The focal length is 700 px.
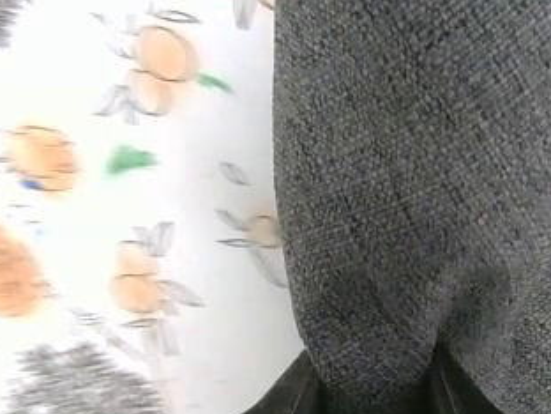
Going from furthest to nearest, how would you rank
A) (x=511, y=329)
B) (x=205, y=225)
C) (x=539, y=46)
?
(x=205, y=225) → (x=511, y=329) → (x=539, y=46)

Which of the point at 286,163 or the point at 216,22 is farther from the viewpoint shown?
the point at 216,22

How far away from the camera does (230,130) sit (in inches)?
6.13

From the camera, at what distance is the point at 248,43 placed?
0.15 meters

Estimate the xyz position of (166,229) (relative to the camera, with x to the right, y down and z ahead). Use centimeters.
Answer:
(-2.5, 0.6, 17.1)

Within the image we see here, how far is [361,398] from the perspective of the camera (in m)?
0.12

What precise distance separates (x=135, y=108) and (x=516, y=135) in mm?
87

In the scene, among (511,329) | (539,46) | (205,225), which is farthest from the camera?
(205,225)

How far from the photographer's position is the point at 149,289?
0.18 m

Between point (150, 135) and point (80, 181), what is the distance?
2.4 cm

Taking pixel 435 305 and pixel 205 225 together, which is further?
pixel 205 225

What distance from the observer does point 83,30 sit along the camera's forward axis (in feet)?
0.53

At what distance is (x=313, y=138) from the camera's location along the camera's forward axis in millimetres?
117

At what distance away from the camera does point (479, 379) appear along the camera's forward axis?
139mm

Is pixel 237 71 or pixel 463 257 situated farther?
pixel 237 71

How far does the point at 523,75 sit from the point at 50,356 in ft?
0.50

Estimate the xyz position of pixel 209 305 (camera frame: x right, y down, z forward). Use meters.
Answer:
(-0.016, 0.024, 0.174)

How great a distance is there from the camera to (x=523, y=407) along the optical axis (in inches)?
5.76

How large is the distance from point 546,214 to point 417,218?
25 millimetres

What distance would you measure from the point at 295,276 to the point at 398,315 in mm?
19

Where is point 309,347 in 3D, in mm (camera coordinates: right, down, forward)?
(6, 25, 123)

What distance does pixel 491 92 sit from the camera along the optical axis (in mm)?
109

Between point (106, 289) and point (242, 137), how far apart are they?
59 mm
